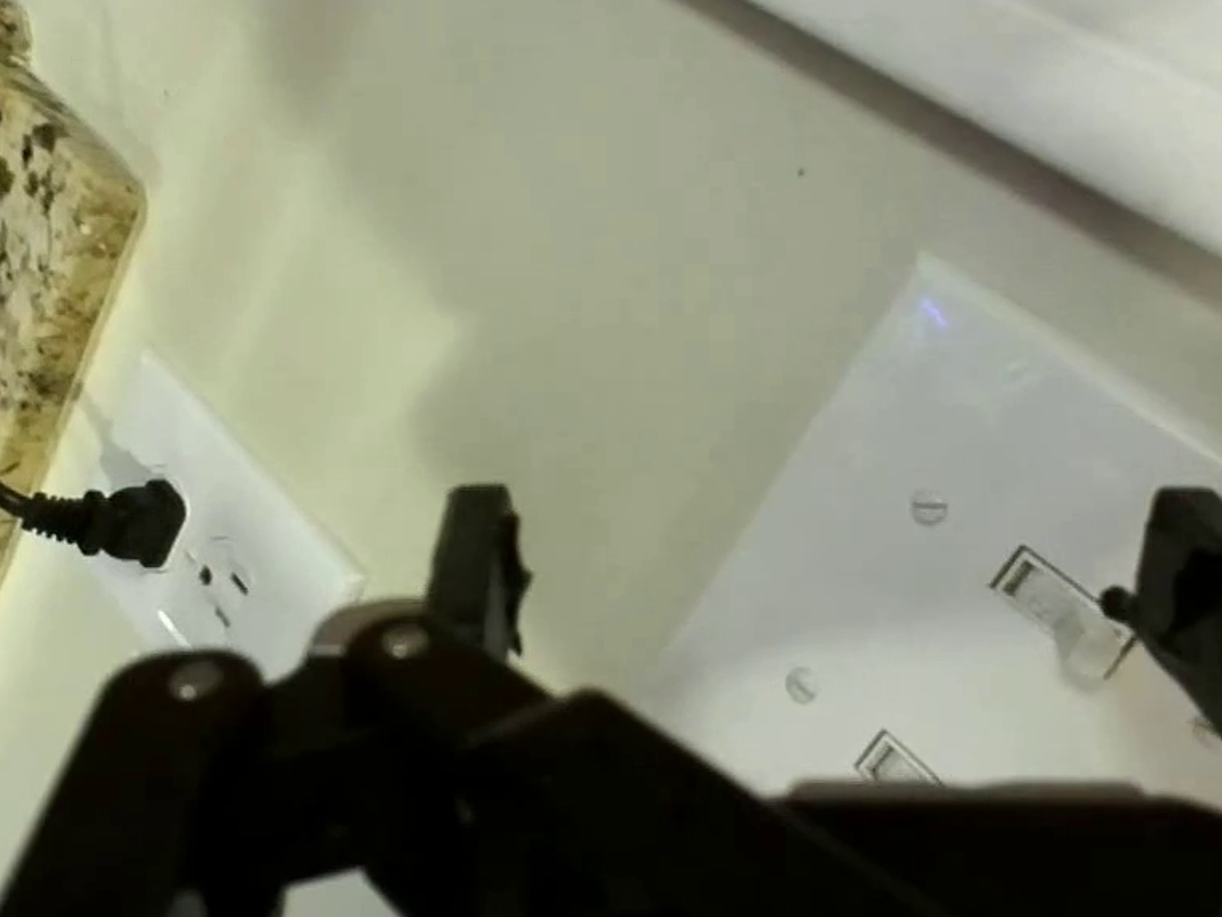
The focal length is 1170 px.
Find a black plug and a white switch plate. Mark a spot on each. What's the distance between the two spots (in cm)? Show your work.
Black plug: pixel (120, 523), depth ≈ 35.3 cm
White switch plate: pixel (256, 579), depth ≈ 34.5 cm
Offset in the image plane ≈ 4.6 cm
Depth offset = 35.3 - 34.5 = 0.8 cm
Total distance = √(offset in the image plane² + depth offset²) = √(4.6² + 0.8²) = 4.7 cm
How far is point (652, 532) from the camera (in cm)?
26.5
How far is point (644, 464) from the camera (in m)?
0.267
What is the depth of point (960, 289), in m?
0.224
